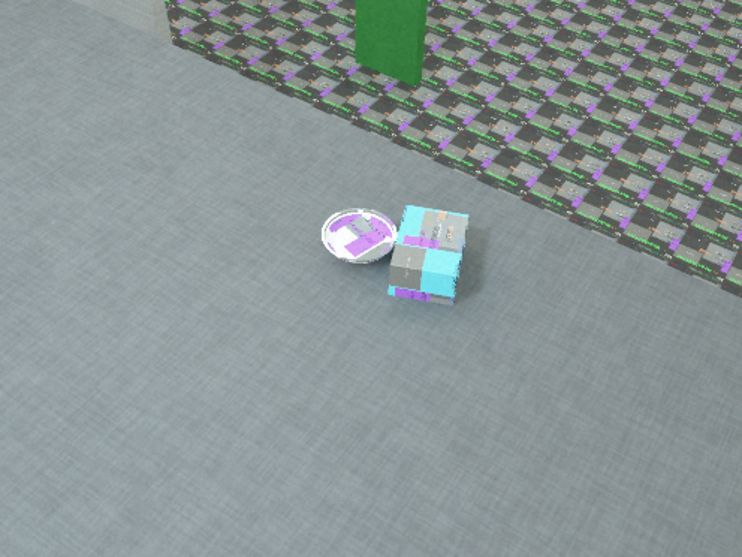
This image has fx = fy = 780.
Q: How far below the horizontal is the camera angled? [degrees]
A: 48 deg.
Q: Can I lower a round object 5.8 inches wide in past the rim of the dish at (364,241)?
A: Nope.
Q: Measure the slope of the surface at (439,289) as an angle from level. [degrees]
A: 90 deg.
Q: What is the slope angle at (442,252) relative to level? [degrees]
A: 0 deg.
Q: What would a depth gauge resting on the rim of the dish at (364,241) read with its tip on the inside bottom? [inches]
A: 0.6 inches.
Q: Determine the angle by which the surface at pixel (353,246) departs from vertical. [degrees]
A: 90 deg.
